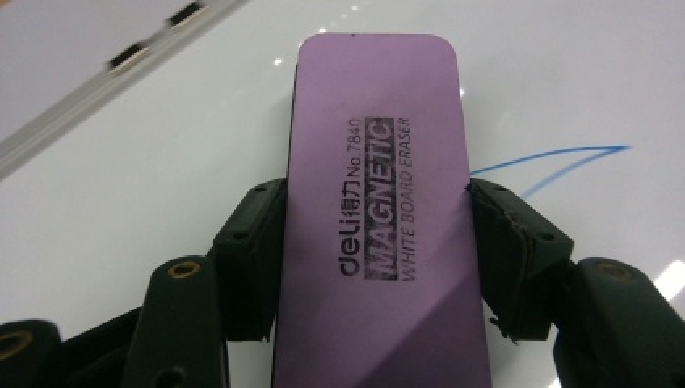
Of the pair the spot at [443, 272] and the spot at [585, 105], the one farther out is the spot at [585, 105].
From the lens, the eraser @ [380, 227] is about 3.2 inches away.
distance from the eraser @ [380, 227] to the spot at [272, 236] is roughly 1.0 inches
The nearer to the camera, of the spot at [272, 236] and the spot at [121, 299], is the spot at [272, 236].
